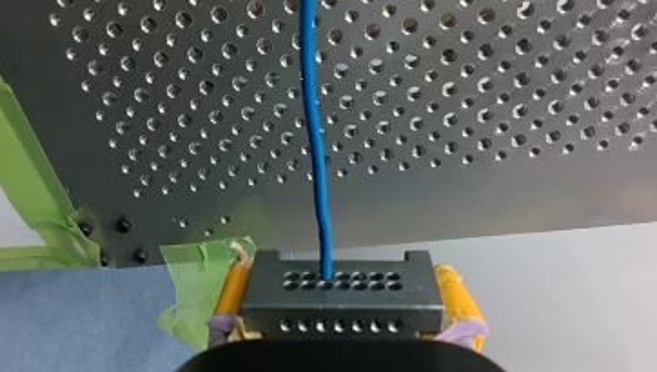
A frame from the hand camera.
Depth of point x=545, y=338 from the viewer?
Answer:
21.9 inches
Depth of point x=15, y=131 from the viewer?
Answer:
13.2 inches
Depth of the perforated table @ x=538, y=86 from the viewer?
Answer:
12.3 inches
